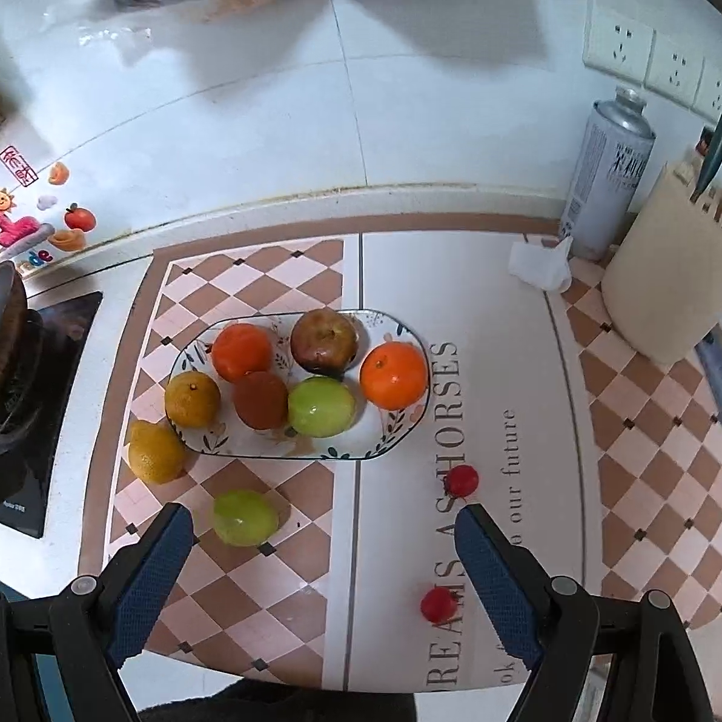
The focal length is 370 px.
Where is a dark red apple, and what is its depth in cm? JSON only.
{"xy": [323, 335], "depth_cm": 33.5}
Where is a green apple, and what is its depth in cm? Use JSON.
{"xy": [319, 403], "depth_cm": 31.9}
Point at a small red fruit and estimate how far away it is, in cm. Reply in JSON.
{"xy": [440, 603], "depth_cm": 27.1}
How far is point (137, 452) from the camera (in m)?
0.338
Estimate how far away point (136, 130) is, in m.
0.325
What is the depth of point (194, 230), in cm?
49.4
